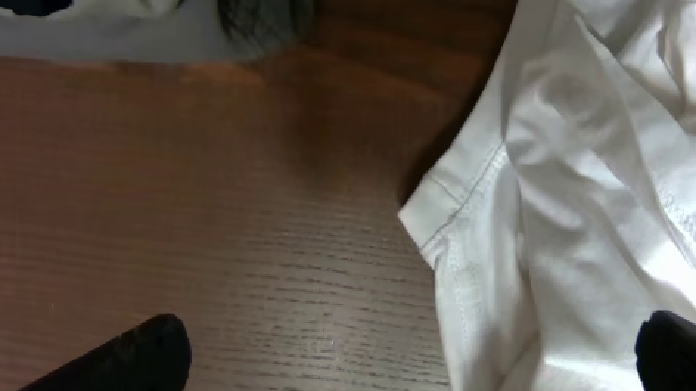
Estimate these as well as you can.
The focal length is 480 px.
Q1. Hey, can you tell whether the gripper is left or right of the grey garment located at [186, 36] in this picture?
A1. right

Q2. To bring the grey garment located at [186, 36] to the white cloth located at [652, 182], should the robot move it toward the left or the right side of the image?
A2. right

Q3. Assuming the white cloth located at [652, 182] stays put, should the grey garment located at [186, 36] be carried down or up in the picture to reach it?
A3. down

Q4. If we drive the gripper forward 9 centimetres, do the fingertips go past the point where they'd be even with the white cloth located at [652, 182]? Answer yes or no.
A4. yes

